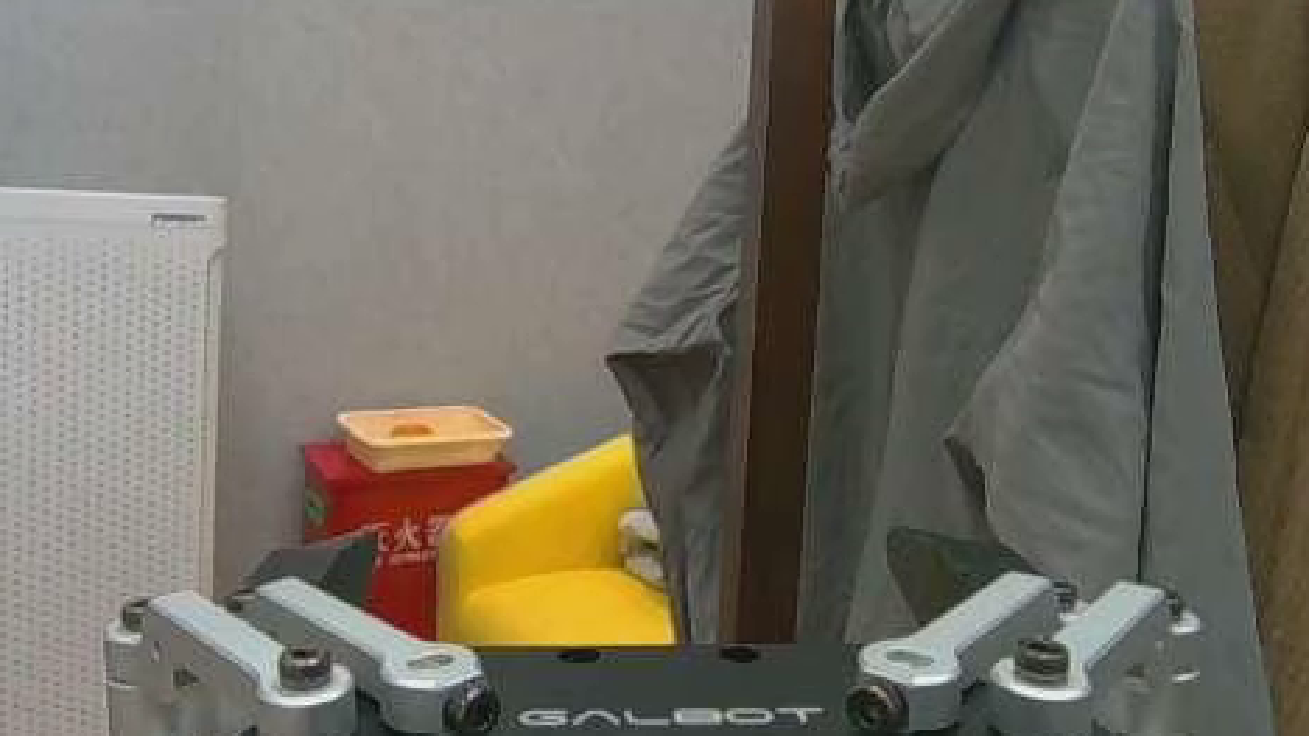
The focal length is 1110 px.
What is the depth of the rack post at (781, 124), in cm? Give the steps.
Actual size ≈ 4.4 cm
Opposite edges: (748, 123), (826, 127)
Size in the image = sqrt((826 - 748)^2 + (127 - 123)^2) = 78 px
Depth = focal length * actual size / size in the image = 1110 * 4.4 / 78 = 62.6 cm
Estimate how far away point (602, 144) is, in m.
2.294
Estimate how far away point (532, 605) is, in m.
1.830
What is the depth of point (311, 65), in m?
1.992
